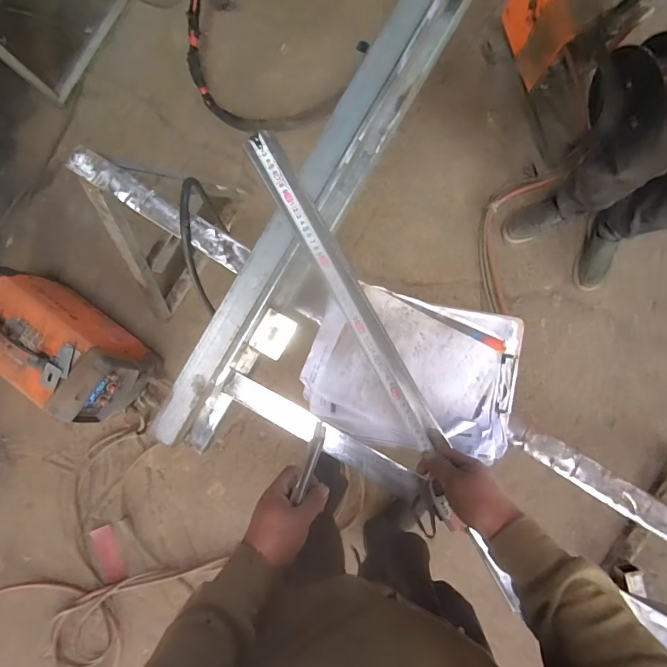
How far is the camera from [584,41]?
108.5 cm

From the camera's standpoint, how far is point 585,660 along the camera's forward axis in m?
0.347

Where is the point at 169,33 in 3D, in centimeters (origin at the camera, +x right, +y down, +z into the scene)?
(-57.5, -104.6, 136.7)

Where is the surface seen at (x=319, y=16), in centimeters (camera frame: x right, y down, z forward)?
(-5.3, -110.5, 139.2)

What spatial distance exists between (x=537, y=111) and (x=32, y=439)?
2050 millimetres

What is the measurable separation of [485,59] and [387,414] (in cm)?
137.9

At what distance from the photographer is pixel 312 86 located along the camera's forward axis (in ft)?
4.517

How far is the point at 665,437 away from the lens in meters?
1.359

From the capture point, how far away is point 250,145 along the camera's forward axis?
55.1cm

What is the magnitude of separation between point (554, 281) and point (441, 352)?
0.930 meters

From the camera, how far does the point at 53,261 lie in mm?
1397

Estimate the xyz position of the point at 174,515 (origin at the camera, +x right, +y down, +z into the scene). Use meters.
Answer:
(-0.562, 0.638, 1.381)

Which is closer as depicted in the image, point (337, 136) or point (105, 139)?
point (337, 136)

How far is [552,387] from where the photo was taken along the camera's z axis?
1.381m

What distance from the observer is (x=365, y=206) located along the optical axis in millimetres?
1428

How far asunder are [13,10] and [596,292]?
2527 millimetres

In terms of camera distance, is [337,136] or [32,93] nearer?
[337,136]

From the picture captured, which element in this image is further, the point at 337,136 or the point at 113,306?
the point at 113,306

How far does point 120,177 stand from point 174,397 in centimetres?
41.3

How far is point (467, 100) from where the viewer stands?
145.1cm

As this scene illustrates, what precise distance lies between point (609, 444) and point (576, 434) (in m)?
0.106
